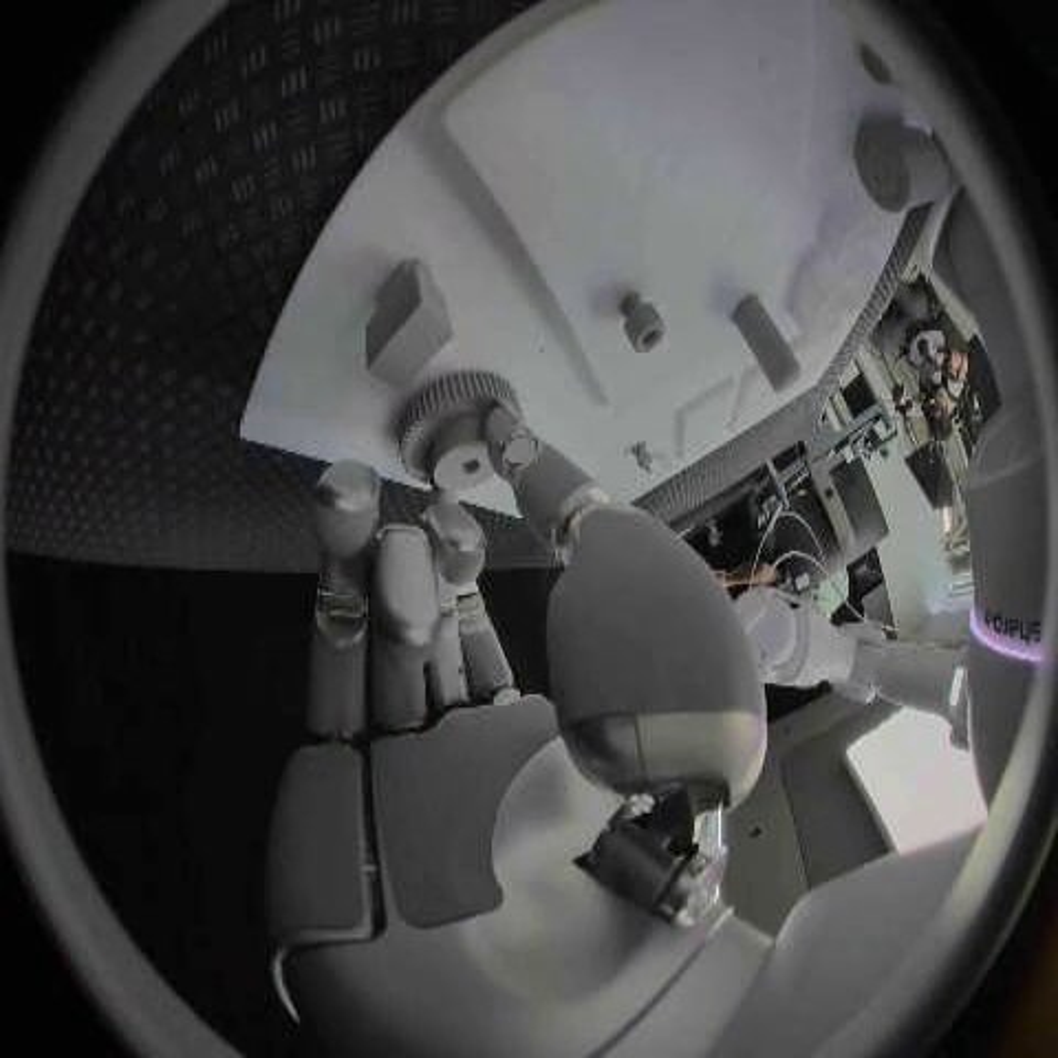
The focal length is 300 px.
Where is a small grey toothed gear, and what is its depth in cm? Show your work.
Pixel: (457, 395)
Edge pixels: (402, 451), (502, 379)
Size in the image = √((502 − 402)² + (451 − 379)²) = 123 px
Physical size ≈ 4.9 cm
Depth = focal length × physical size ÷ size in the image = 300 × 4.9 ÷ 123 = 12.0 cm
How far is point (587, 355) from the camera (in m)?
0.110
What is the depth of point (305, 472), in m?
0.128
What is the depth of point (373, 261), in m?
0.065
